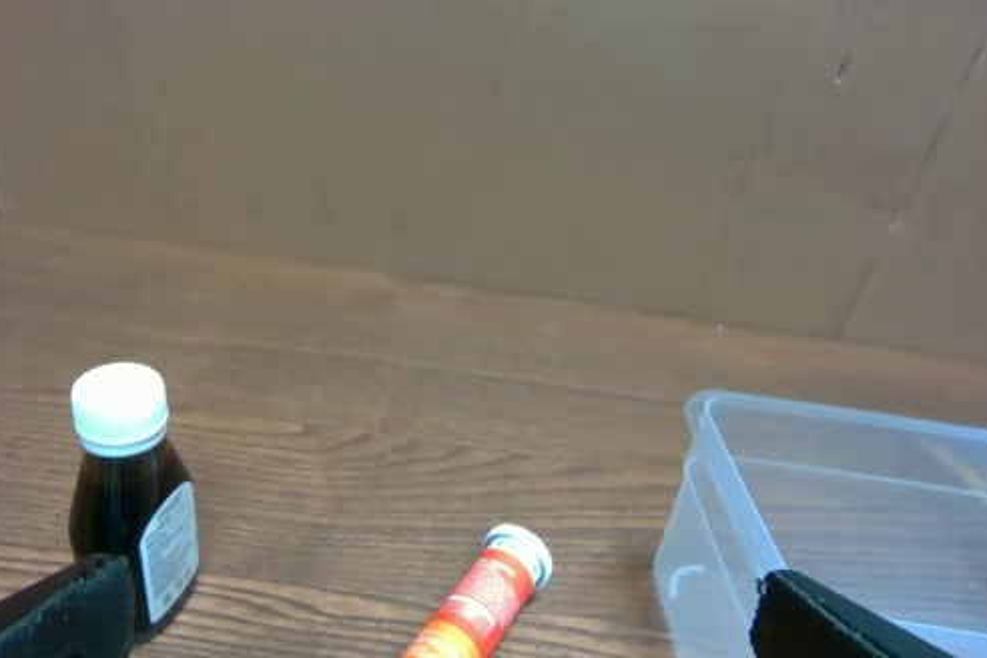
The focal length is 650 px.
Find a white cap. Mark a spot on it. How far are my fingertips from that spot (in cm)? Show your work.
Where the fingertips would meet: pixel (435, 594), depth ~ 9.5 cm
White cap: pixel (121, 394), depth ~ 21.6 cm
Forward = object depth - fingertip depth = 21.6 - 9.5 = 12.1 cm
Right of the fingertips ~ -10.6 cm
Down from the fingertips ~ -2.4 cm
Straight-line distance = sqrt(forward**2 + right**2 + down**2) = sqrt(12.1**2 + (-10.6)**2 + (-2.4)**2) = 16.3 cm
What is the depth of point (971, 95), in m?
0.52
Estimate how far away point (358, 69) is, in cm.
52.9
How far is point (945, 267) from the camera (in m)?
0.59
